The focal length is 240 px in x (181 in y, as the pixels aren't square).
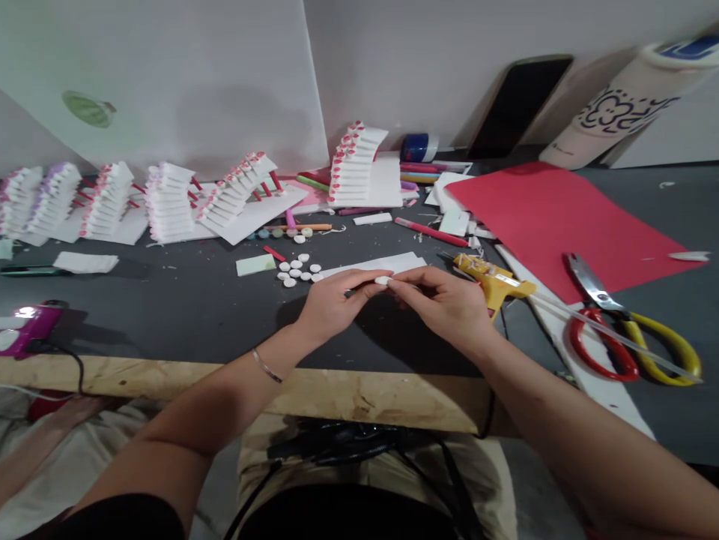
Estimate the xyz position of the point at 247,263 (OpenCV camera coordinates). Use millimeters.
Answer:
(-189, -14, 368)

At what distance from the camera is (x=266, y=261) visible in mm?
372

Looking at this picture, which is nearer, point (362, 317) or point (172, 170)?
point (362, 317)

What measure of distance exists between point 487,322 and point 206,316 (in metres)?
0.362

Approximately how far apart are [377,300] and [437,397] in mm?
163

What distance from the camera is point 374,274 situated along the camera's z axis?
0.895 feet

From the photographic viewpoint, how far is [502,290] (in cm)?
34.7

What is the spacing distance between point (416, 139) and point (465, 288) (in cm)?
40.6

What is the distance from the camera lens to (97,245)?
0.383 m

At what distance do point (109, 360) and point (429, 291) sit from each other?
1.545 ft

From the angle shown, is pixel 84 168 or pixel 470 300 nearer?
pixel 470 300

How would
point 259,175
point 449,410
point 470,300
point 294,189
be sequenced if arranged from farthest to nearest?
point 294,189 > point 259,175 > point 449,410 > point 470,300

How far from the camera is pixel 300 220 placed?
0.428m

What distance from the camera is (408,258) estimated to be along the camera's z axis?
393 mm

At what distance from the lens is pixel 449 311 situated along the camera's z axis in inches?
9.90

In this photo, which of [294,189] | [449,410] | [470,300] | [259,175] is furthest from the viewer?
[294,189]

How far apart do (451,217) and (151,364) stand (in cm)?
54.8

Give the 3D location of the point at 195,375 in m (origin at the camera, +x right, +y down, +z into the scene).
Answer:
(-0.224, 0.193, 0.284)

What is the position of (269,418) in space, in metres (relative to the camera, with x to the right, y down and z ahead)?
(-0.159, 0.348, 0.386)

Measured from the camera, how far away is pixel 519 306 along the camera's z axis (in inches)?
14.17

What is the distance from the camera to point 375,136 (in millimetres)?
418

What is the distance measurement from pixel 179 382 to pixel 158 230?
0.347 metres

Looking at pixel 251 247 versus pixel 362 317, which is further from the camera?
pixel 251 247
